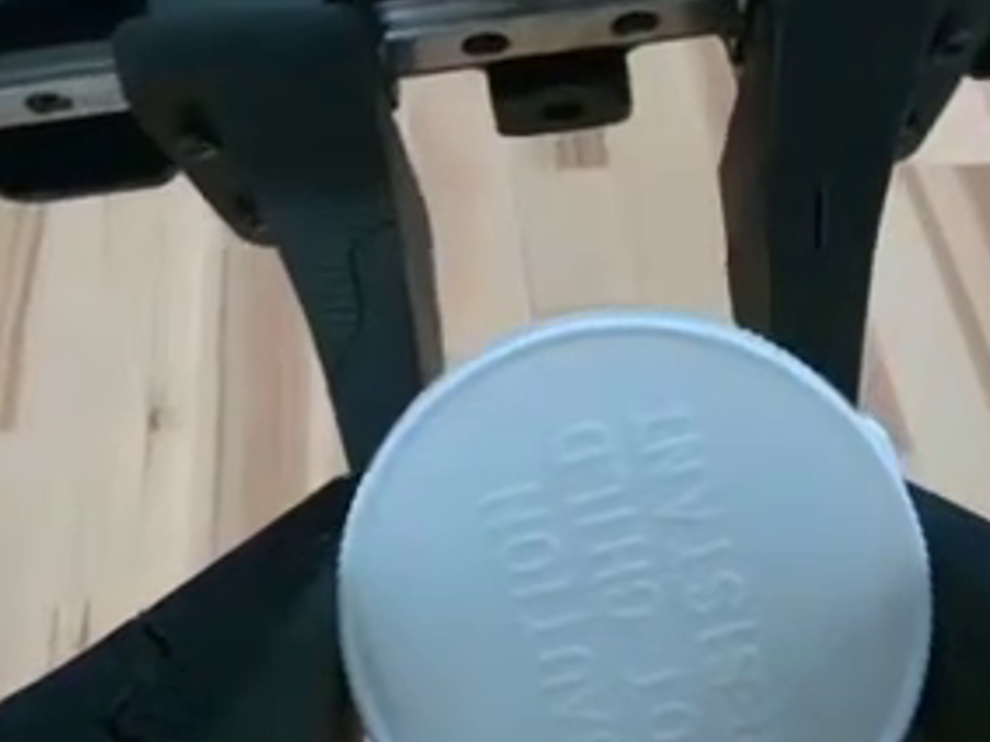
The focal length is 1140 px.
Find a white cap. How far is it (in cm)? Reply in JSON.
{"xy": [641, 600], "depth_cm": 8.5}
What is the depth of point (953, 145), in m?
0.506
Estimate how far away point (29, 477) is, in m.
0.409
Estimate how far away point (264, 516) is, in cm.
40.2
